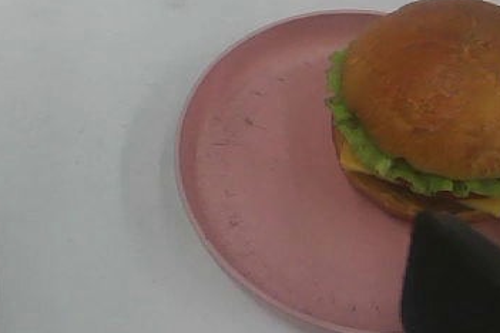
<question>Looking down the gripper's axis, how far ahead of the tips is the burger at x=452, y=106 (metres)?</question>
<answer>0.194 meters.</answer>
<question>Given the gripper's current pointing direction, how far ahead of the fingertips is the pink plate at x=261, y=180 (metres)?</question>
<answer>0.253 meters.</answer>
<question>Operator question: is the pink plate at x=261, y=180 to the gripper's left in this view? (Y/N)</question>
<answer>N.</answer>
